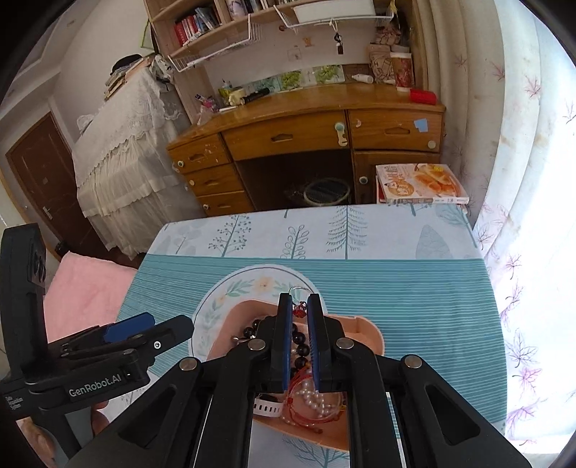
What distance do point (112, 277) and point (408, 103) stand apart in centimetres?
122.6

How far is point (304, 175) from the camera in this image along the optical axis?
1141 millimetres

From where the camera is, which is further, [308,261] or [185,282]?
[185,282]

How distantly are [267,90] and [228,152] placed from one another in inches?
20.72

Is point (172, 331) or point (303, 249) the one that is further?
point (303, 249)

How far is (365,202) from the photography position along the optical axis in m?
0.889

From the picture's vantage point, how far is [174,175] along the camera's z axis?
102.3 cm

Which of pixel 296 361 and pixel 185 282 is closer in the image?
pixel 296 361

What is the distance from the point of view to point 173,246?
0.428 m

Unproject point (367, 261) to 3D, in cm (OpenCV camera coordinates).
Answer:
(9.7, 2.0, 29.5)

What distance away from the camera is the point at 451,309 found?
0.711 feet

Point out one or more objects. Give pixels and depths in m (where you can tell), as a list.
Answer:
- thin silver ring [299,310]
- pink box [367,331]: 0.206 m

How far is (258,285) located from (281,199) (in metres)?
0.937

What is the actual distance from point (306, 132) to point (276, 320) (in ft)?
2.468

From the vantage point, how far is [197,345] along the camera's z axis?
26.9cm

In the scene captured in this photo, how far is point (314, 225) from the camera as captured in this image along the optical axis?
0.364 metres

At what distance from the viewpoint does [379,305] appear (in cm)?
25.0

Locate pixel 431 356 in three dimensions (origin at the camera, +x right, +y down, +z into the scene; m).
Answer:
(0.149, 0.122, 0.192)
